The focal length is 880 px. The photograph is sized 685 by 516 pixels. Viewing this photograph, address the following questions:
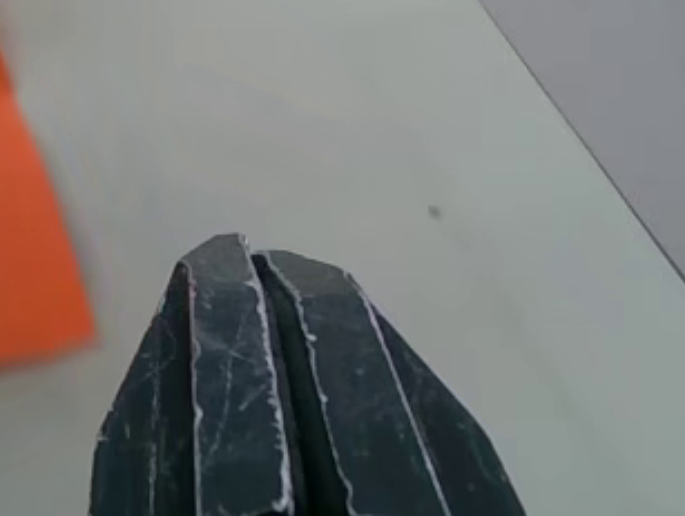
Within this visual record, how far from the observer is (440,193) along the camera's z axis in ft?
0.817

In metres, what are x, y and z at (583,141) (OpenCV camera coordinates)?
(0.074, -0.037, 0.283)

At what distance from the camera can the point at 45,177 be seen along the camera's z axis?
0.200 meters

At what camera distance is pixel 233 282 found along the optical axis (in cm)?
8.0

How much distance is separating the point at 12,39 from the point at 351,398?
0.600 feet

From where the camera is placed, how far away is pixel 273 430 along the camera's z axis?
0.213 ft

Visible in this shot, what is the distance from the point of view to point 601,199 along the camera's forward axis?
10.73 inches

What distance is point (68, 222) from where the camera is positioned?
0.649 feet

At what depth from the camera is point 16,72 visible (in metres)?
0.211

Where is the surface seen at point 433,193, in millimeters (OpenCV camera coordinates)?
(25, -18, 248)

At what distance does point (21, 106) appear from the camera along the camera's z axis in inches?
8.15

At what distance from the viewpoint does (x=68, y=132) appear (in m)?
0.209

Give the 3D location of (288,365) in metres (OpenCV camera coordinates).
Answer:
(-0.004, 0.009, 0.072)

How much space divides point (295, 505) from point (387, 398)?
0.040 ft
